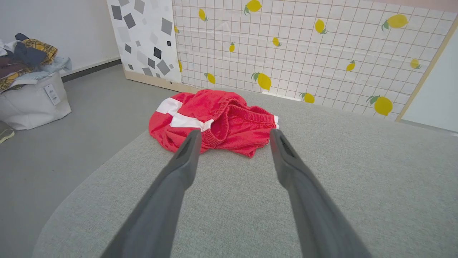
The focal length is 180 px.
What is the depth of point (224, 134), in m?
0.296
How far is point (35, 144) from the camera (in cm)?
85.2
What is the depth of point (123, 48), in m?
1.277
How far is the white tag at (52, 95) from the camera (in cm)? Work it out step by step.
Real span: about 10.7 cm
Edges: (47, 85), (56, 103)
Span in the image = sqrt((56 - 47)^2 + (103 - 85)^2) = 20 px
Depth = focal length * real span / span in the image = 180 * 10.7 / 20 = 96.3 cm
